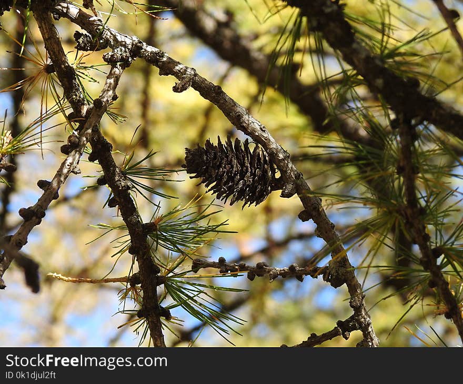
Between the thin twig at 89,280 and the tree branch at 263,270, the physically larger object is the tree branch.
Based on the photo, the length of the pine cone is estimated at 4 cm.
